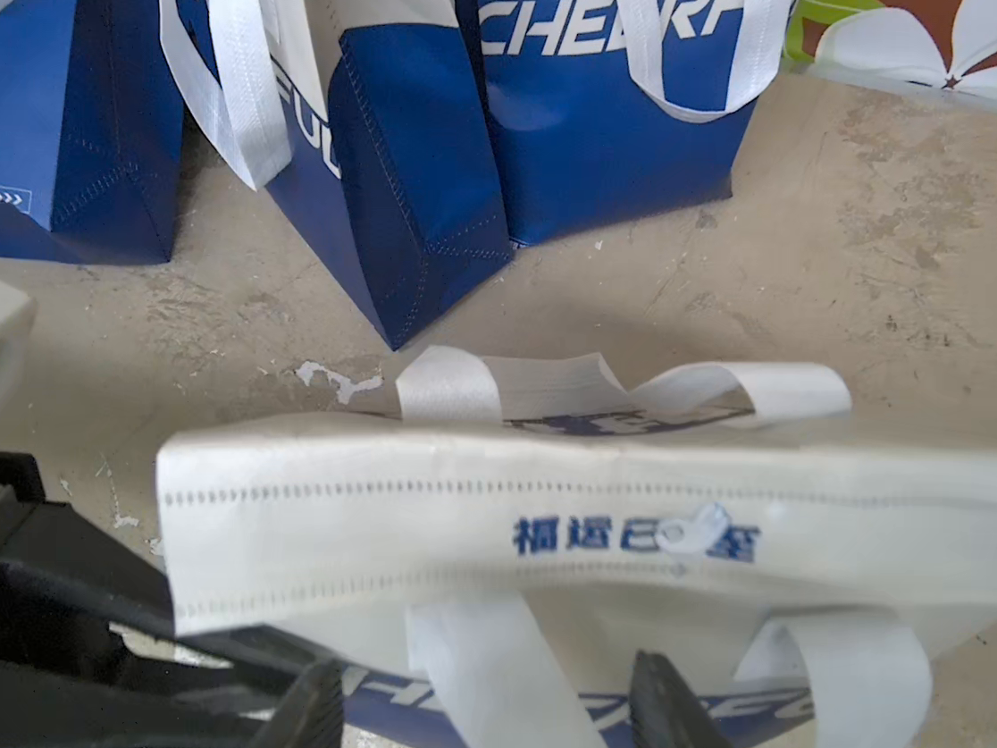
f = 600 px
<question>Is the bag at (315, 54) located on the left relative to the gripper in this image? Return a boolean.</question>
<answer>True</answer>
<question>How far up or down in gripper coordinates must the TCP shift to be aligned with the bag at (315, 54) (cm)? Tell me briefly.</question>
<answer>Move 8 centimetres up.</answer>
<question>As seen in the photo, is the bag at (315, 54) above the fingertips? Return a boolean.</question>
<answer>True.</answer>
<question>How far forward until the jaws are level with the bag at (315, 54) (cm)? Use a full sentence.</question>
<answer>The gripper's remaining advance to be level with the bag at (315, 54) is 20 centimetres.</answer>
